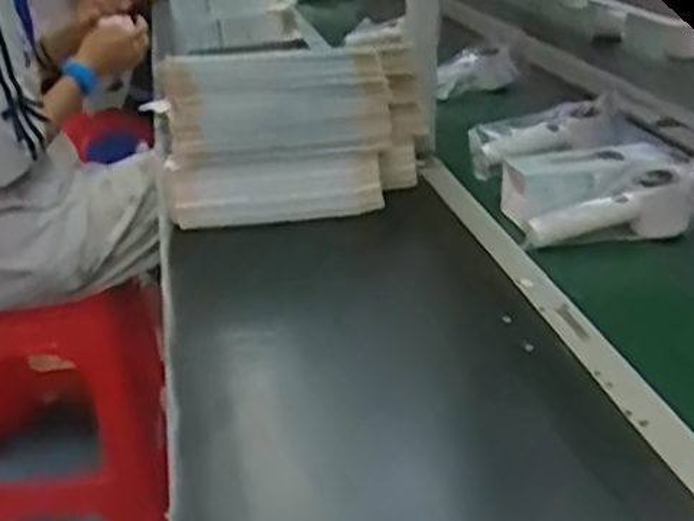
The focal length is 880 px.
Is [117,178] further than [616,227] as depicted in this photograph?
Yes

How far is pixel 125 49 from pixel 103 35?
51mm

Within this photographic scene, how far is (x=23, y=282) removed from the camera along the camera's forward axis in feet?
3.872

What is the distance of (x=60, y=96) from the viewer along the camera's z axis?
3.842ft

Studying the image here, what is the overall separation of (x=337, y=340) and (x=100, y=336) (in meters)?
0.913

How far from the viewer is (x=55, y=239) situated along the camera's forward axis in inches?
45.75

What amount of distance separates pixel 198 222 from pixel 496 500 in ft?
1.264

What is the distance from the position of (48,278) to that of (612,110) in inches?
29.65

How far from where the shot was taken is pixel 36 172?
115.5 cm

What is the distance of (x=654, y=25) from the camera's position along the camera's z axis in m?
1.481

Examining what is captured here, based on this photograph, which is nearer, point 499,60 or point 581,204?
point 581,204

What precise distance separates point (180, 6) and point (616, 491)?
3.589 ft

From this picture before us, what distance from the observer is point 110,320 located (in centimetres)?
155.1

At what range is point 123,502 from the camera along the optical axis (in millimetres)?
1428

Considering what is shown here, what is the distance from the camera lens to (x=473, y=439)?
2.672 feet

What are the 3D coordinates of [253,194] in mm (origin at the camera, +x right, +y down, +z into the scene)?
(-90, -63, 841)

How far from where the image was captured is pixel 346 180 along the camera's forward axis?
874 millimetres

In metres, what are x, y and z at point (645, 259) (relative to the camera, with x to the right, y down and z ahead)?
(0.279, -0.001, 0.828)

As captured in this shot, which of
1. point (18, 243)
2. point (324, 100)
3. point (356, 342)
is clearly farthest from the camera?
point (18, 243)

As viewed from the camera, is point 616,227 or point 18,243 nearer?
point 616,227

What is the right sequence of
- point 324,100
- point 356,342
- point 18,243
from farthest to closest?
point 18,243 → point 324,100 → point 356,342

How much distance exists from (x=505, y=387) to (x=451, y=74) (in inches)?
22.90

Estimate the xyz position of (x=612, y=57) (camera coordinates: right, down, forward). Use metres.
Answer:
(0.451, -0.345, 1.503)
